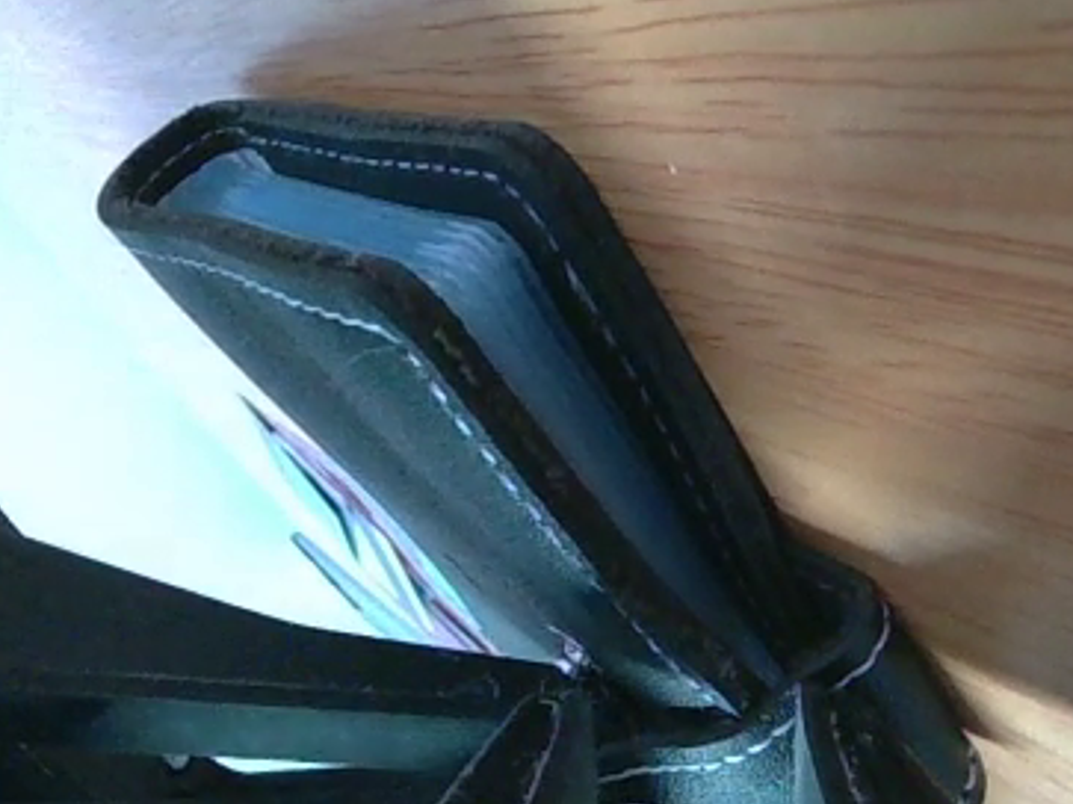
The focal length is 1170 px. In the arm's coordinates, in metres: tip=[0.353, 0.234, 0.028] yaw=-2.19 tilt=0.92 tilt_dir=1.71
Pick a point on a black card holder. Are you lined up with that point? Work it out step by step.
Black card holder: pixel (344, 332)
Where the gripper would land, going straight down: (710, 734)
Error right in the picture ~ -0.036 m
Error up in the picture ~ 0.026 m
Picture right, in the arm's axes = (cos(yaw), sin(yaw)) = (cos(-2.19), sin(-2.19)) = (-0.580, -0.814)
Picture up, in the arm's axes = (-sin(yaw), cos(yaw)) = (0.814, -0.580)
Move = error right * picture right + error up * picture up = -0.036 * (-0.580, -0.814) + 0.026 * (0.814, -0.580) = (0.042, 0.014) m
Goal = tip + move = (0.353, 0.234) + (0.042, 0.014) = (0.395, 0.248) m
Distance to move = sqrt(0.042**2 + 0.014**2) = 0.044 m
Lined up (within 0.02 m)? 0.044 >= 0.02, so no
